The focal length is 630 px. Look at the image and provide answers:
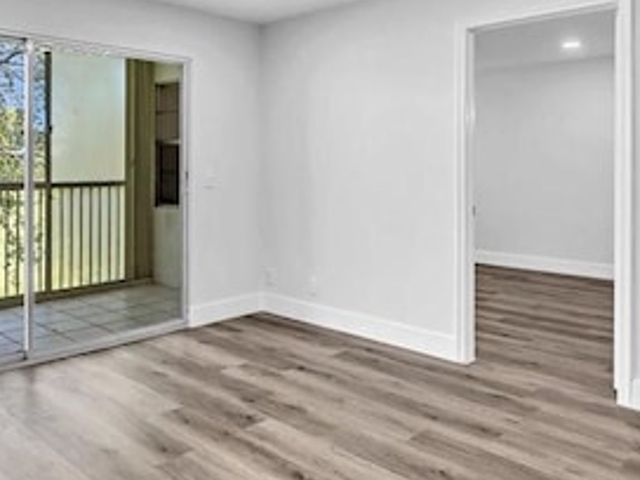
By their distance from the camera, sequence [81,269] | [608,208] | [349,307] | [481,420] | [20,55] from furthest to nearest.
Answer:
[608,208] > [81,269] > [349,307] > [20,55] > [481,420]

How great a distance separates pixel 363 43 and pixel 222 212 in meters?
1.68

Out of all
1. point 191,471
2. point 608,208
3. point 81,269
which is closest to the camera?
point 191,471

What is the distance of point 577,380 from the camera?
12.9 feet

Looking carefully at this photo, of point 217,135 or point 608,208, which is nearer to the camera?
point 217,135

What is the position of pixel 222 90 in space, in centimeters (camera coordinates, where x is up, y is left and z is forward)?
(119, 79, 484)

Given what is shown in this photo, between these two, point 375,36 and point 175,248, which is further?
point 175,248

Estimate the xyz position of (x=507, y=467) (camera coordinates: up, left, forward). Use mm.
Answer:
(-899, -733, 2825)

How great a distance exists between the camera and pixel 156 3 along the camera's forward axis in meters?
4.29

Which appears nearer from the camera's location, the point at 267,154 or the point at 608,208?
the point at 267,154

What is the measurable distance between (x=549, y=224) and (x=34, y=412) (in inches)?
247

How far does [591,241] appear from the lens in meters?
7.47

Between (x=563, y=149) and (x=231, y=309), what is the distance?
4621 millimetres

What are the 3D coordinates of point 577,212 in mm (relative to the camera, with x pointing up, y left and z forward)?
(361, -2836, 7568)

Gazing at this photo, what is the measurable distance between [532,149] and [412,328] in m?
4.30

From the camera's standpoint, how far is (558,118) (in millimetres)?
7669

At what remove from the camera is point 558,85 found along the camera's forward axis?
765 cm

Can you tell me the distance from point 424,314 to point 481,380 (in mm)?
612

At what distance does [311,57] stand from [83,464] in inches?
131

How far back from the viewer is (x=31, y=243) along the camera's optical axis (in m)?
3.80

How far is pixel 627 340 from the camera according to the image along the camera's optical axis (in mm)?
3506

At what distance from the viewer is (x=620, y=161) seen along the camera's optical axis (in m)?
3.46

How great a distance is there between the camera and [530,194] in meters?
7.93
